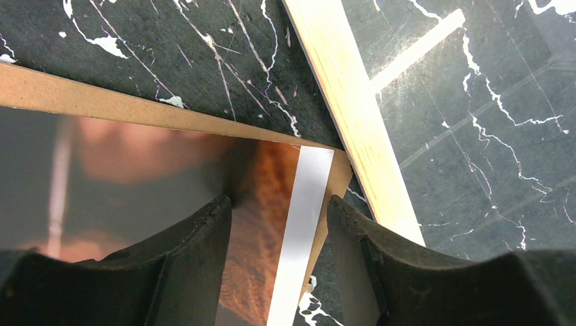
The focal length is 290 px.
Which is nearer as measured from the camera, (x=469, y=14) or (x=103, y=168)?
(x=469, y=14)

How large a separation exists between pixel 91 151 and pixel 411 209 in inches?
6.26

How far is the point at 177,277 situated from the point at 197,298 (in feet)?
0.07

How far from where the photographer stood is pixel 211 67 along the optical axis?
125mm

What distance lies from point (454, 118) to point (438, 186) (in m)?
0.04

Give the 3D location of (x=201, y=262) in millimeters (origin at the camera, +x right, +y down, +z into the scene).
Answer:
(-26, 31, 95)

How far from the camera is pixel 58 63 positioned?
0.406 ft

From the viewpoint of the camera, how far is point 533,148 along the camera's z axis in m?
0.14

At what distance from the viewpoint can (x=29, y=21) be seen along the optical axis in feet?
0.39

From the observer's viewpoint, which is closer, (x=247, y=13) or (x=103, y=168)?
(x=247, y=13)

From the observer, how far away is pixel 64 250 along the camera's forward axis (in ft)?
0.54

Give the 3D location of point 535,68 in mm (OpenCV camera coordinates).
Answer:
(110, -43, 126)

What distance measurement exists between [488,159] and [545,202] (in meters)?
0.05

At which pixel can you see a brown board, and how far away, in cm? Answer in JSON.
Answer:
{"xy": [102, 101], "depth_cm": 12.8}

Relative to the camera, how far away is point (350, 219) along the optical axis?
0.11 meters

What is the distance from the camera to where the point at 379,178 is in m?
0.14

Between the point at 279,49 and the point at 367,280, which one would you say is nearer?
the point at 367,280

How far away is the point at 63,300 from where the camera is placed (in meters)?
0.04
